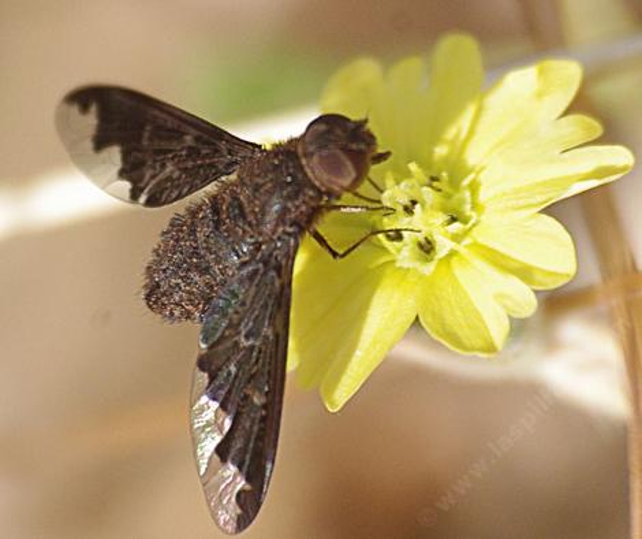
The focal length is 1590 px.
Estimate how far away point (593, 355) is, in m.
0.07
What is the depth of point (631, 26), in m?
0.07
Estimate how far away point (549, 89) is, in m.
0.05
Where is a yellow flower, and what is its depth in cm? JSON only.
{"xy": [445, 208], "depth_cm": 5.3}
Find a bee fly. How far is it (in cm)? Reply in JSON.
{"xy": [220, 259], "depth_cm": 5.1}
